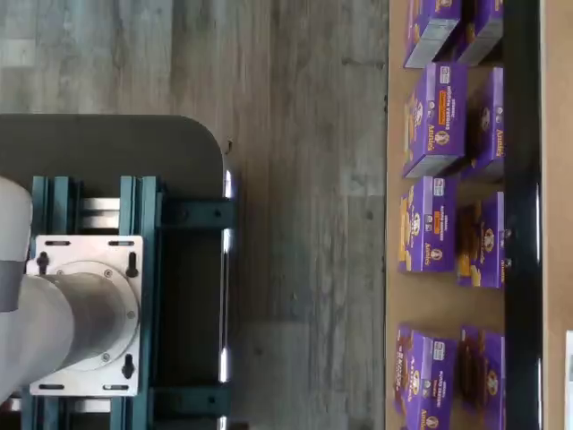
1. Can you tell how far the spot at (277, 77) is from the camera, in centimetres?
The camera is 107.7 centimetres from the spot at (277, 77).
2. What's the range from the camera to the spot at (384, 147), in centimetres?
About 106.1 centimetres.
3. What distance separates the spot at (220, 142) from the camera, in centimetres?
Somewhere near 106.6 centimetres.
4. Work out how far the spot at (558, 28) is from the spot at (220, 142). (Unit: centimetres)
Straight line: 79.6 centimetres.
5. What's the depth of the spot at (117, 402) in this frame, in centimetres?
Estimated at 64.6 centimetres.
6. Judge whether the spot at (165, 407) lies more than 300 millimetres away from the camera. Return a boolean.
True
